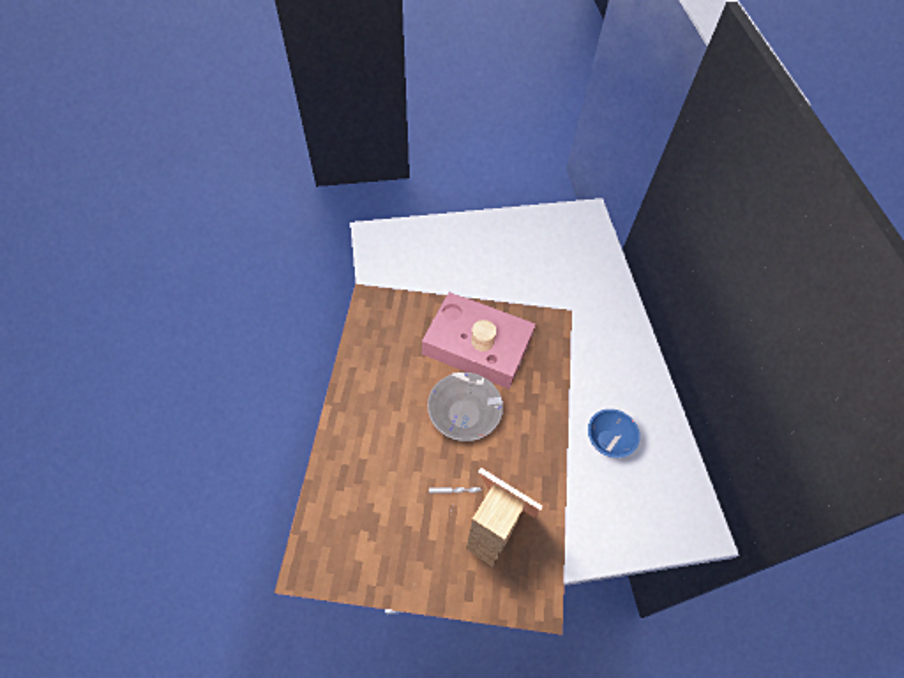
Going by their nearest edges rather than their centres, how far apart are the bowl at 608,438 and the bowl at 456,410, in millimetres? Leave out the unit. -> 148
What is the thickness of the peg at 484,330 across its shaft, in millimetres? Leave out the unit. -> 43
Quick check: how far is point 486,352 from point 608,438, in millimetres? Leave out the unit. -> 264
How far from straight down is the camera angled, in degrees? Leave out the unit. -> 31
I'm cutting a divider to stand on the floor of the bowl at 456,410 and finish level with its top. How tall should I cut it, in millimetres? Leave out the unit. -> 36
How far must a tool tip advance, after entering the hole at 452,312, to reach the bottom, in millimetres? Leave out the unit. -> 13
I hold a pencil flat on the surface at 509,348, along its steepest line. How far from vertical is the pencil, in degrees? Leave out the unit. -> 90
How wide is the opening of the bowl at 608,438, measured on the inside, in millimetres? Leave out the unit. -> 81
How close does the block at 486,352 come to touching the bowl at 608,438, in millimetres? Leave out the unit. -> 151
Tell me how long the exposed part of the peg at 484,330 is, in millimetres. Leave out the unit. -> 39
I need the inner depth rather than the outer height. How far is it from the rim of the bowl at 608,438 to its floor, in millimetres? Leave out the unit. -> 36
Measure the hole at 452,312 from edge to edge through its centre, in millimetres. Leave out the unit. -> 37
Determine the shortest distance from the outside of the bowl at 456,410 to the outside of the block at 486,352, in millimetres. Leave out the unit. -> 16
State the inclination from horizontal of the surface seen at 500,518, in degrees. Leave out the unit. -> 1
